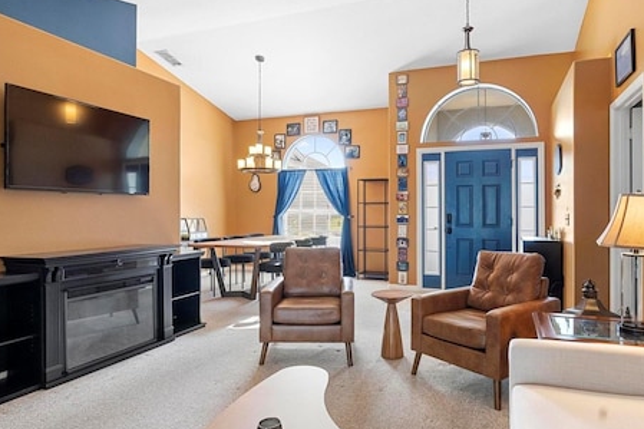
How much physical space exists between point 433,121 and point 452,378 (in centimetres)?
438

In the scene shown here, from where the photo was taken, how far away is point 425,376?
2904 millimetres

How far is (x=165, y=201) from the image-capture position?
445cm

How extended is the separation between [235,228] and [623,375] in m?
8.06

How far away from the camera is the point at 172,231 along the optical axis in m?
4.54

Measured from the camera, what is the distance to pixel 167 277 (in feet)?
12.6

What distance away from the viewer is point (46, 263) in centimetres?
288

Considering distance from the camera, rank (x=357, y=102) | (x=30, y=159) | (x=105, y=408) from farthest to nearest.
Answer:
(x=357, y=102)
(x=30, y=159)
(x=105, y=408)

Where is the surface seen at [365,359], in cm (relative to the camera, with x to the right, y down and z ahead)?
(35, 113, 327)

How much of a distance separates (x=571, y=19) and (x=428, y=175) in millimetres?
2686

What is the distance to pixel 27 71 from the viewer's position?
10.6 feet

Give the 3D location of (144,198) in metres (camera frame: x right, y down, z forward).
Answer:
(-1.70, -0.15, 4.20)

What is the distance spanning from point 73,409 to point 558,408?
262cm

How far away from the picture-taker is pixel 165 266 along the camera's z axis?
3840 millimetres

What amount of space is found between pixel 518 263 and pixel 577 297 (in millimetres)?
1255

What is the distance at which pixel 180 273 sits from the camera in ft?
14.0

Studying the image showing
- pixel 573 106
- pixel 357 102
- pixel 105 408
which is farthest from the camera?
pixel 357 102

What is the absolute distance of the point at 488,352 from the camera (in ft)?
8.02

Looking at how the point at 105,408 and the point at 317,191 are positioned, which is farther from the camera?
the point at 317,191

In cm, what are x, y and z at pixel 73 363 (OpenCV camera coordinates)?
(-172, 104, 308)

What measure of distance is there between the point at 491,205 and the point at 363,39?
2.95 meters

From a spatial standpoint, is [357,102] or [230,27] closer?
[230,27]

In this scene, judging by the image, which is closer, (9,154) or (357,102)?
(9,154)
